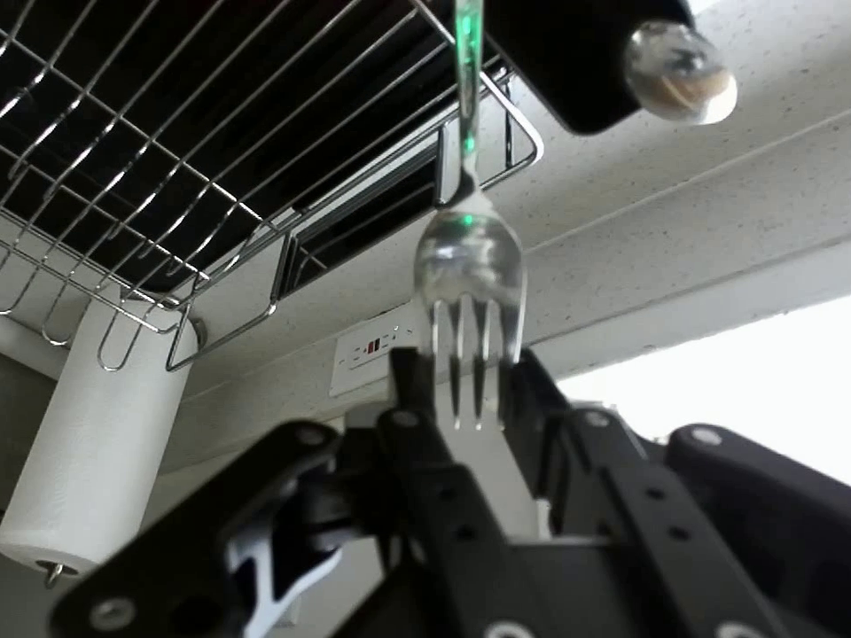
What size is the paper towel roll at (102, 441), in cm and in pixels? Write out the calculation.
Actual span: about 22.8 cm
Edge pixels: (55, 563), (147, 330)
Span in pixels = sqrt((147 - 55)^2 + (563 - 330)^2) = 251 px
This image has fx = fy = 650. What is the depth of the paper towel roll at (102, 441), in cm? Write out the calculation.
Distance = focal length * actual span / span in pixels = 650 * 22.8 / 251 = 59.0 cm
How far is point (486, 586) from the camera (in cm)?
7.5
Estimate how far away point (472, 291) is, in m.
0.155
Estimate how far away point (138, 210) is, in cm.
45.2
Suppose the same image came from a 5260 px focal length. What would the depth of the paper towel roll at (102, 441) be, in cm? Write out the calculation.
Distance = focal length * actual span / span in pixels = 5260 * 22.8 / 251 = 477.8 cm
